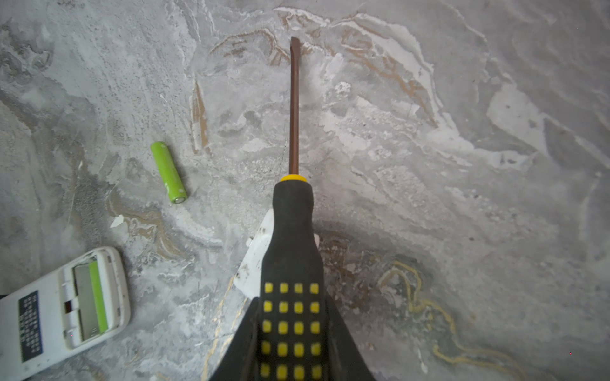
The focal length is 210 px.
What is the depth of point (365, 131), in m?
0.124
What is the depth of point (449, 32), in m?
0.120
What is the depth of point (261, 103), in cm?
14.2
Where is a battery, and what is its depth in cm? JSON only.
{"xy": [162, 155], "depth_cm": 15.0}
